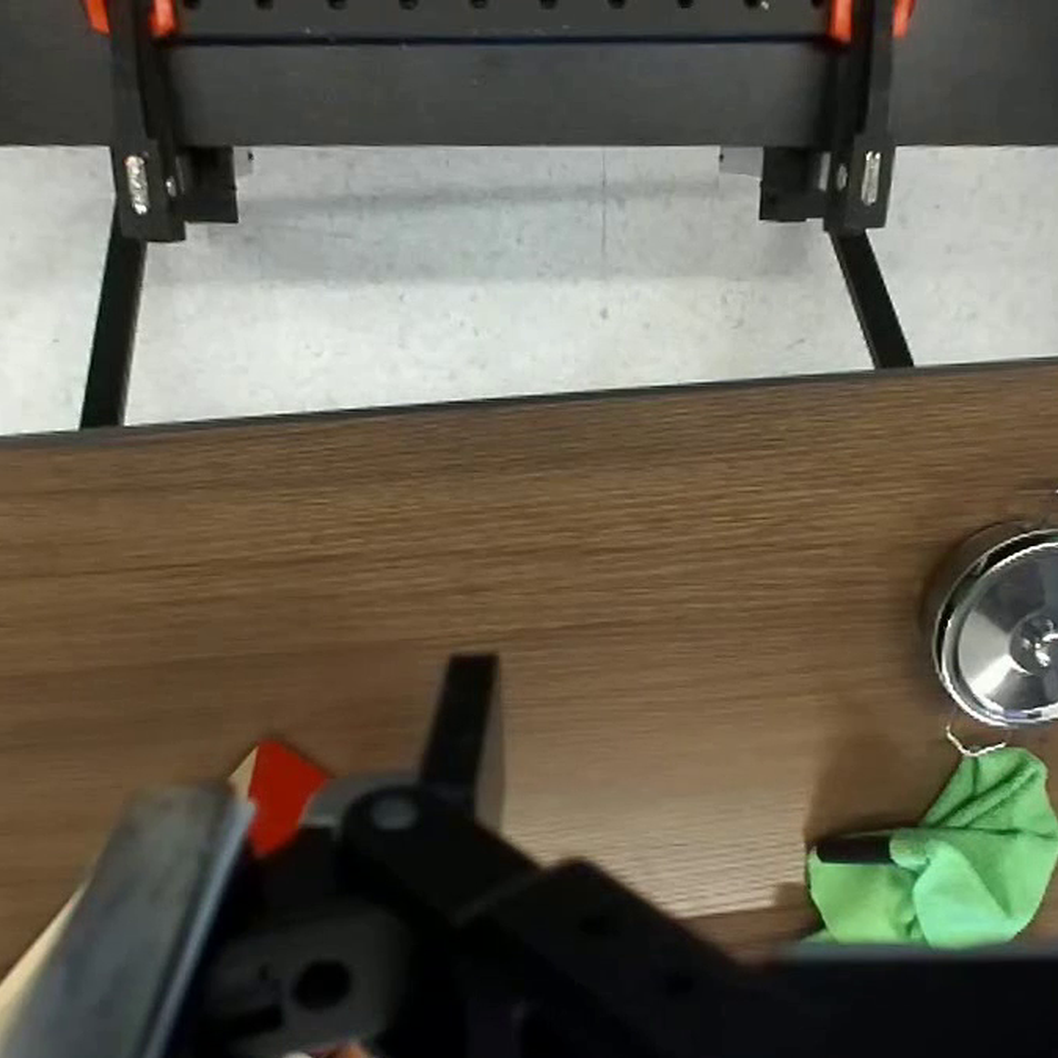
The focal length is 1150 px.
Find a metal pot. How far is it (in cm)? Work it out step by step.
Pixel: (1033, 601)
Endpoints: (1031, 525), (1031, 724)
Span in pixels = 724 - 525 = 199 px
Real span ≈ 9.6 cm
Depth = focal length · real span / span in pixels = 1150 · 9.6 / 199 = 55.5 cm
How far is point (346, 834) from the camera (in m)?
0.111
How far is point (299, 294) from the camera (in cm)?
119.2
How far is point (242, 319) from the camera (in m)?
1.195
